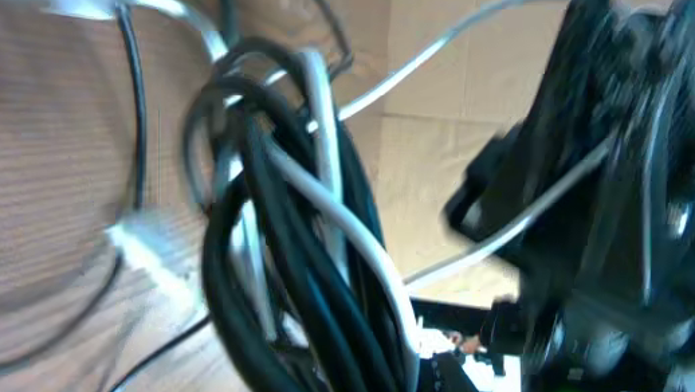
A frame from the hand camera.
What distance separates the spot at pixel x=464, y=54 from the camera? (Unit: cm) 69.7 cm
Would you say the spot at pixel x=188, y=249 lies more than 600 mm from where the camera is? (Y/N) N
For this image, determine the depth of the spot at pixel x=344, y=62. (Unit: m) 0.563 m
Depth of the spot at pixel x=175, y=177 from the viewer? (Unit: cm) 30.0 cm
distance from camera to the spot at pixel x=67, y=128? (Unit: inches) 8.3 in
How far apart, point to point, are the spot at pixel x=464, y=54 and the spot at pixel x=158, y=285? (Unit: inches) 23.1 in
